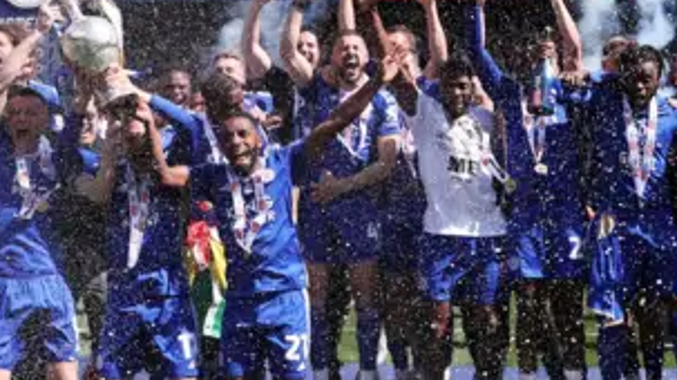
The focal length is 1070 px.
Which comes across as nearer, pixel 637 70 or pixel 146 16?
pixel 637 70

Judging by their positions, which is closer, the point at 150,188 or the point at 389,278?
the point at 150,188

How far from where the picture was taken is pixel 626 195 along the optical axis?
512 centimetres

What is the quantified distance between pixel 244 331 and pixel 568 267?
1693 millimetres

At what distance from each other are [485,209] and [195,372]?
1693 mm

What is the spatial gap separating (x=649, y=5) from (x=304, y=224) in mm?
15628

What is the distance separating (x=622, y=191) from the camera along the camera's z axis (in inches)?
202

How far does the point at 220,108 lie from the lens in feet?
15.0

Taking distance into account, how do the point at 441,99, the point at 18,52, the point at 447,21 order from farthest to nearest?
the point at 447,21 > the point at 441,99 > the point at 18,52

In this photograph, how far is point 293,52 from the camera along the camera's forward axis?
19.7ft

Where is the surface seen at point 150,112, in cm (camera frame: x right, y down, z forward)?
(-80, -33, 453)

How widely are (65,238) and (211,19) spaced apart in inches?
627

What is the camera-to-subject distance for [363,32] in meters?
5.77

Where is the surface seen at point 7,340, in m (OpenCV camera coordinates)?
(-1.41, 0.64, 4.55)

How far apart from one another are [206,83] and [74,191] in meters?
0.94

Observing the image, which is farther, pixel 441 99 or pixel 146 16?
pixel 146 16

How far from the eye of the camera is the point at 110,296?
4.81m

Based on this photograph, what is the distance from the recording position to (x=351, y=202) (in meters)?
5.75

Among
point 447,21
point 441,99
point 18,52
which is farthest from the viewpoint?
point 447,21

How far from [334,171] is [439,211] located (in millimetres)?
685

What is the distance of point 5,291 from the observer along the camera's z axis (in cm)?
456

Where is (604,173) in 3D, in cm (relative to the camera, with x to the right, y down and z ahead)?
(130, -8, 519)

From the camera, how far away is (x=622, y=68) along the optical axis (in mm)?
5312
